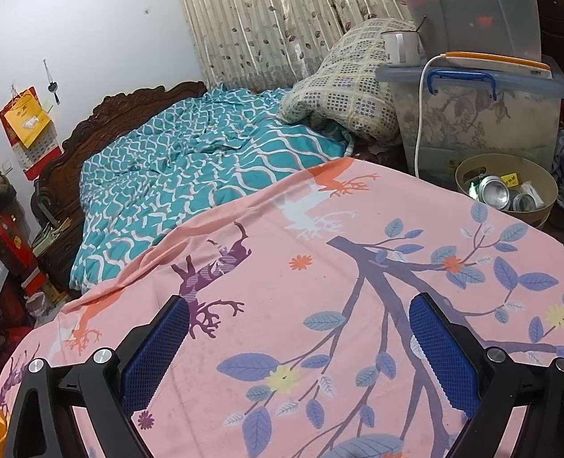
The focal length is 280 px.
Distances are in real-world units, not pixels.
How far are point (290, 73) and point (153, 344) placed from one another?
1.809 m

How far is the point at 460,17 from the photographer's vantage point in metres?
0.362

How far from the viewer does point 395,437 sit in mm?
164

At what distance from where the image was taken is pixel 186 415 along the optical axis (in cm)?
23.5

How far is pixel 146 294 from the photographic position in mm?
446

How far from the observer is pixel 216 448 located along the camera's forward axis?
0.197 metres

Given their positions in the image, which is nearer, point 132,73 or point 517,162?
point 517,162

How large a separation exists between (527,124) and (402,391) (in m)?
0.539

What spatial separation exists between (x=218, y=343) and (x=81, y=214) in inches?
73.44

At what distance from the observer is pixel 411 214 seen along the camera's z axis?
15.37 inches

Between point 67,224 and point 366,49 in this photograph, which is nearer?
point 366,49

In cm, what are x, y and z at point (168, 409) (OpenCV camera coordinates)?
(-13.2, 20.3, 24.4)

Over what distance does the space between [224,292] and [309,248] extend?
141mm

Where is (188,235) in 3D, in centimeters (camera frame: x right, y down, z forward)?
(-19.5, 1.4, 55.7)

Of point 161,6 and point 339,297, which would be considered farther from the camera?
point 161,6

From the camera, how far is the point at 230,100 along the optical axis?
1.869m

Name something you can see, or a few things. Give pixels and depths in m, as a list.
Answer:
- pink cloth (353, 281): 0.325 m
- pink sheet (308, 281): 0.351 m
- round tan bin (533, 218): 0.304 m

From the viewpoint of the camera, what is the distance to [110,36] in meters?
1.533
